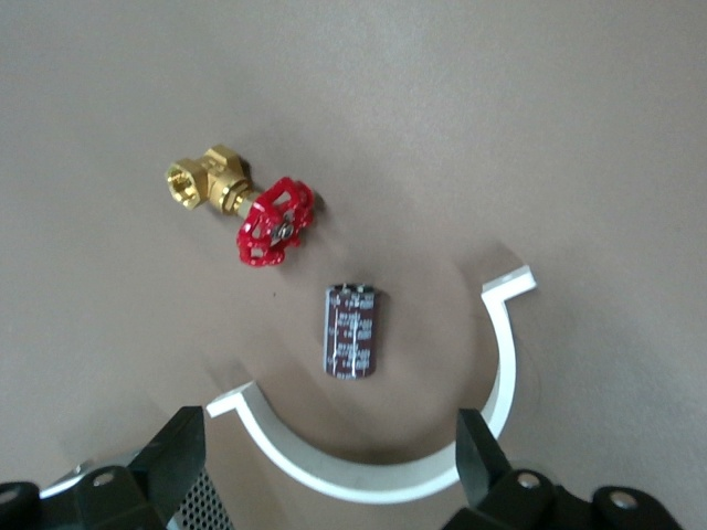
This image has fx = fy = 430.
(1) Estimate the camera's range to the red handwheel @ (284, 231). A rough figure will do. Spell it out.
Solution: twenty-two centimetres
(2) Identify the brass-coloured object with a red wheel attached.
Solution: A brass valve
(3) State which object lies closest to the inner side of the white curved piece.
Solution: The dark cylinder with white printing lies next to the inner side of the white curved piece.
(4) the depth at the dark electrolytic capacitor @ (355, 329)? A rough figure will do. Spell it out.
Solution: twenty-two centimetres
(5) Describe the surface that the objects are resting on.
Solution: A plain, smooth grey-beige surface
